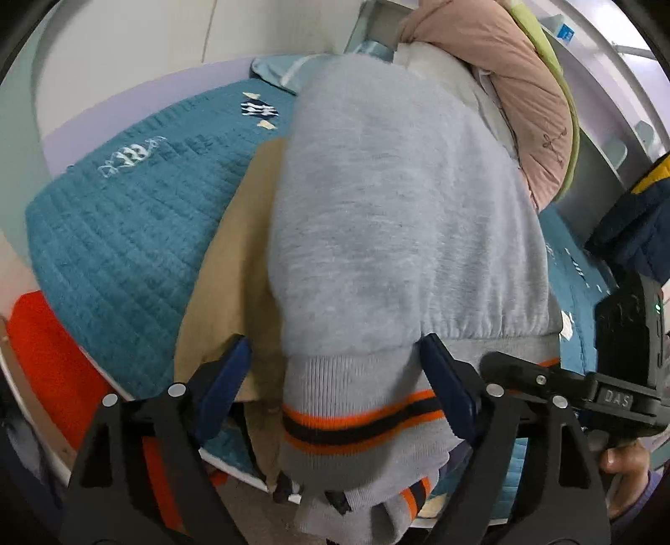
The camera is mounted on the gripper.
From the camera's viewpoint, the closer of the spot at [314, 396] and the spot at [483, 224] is the spot at [314, 396].
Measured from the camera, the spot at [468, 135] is 12.9cm away.
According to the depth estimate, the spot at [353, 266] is 9.1cm from the camera.
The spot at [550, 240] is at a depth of 58.2cm.
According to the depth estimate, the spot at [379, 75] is 11.4cm from the camera.
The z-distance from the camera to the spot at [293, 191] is 9.7cm.
